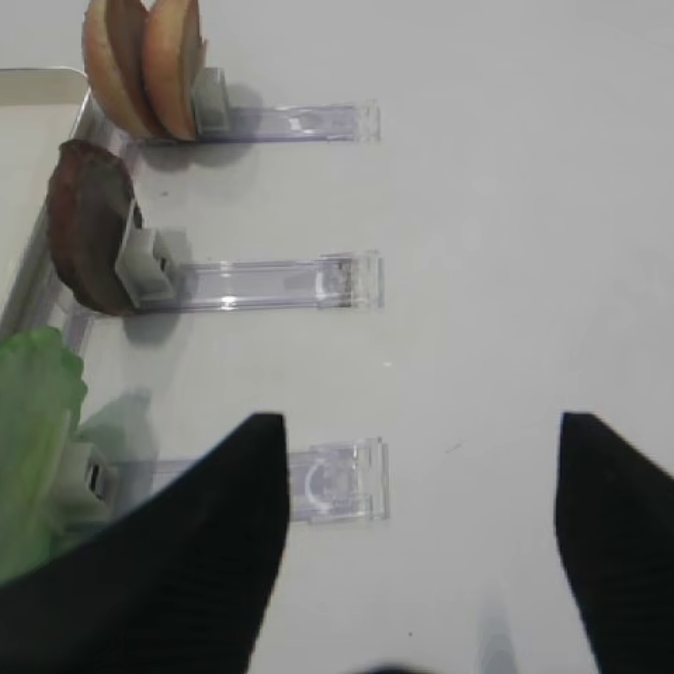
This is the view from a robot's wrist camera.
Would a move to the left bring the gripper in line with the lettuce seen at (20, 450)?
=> Yes
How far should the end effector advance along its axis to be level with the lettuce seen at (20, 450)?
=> Still 0.125 m.
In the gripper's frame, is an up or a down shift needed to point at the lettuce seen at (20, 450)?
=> It's down in the gripper's frame.
